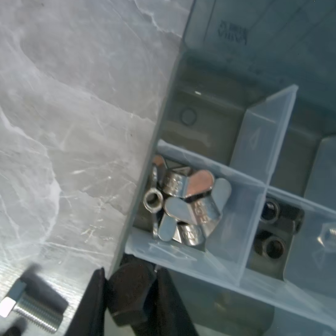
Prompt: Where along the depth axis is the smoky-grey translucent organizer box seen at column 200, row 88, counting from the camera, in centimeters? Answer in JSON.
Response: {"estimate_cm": 18.7}

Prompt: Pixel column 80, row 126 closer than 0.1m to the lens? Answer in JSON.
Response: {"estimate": false}

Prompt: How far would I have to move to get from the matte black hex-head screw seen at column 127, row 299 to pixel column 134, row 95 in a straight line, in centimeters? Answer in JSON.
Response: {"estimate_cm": 15.0}

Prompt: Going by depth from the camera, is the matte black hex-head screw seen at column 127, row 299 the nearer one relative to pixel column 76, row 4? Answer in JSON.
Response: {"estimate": true}

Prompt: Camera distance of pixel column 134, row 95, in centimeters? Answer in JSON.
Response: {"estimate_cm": 18.3}

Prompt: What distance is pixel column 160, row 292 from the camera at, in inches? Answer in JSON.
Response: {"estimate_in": 3.1}

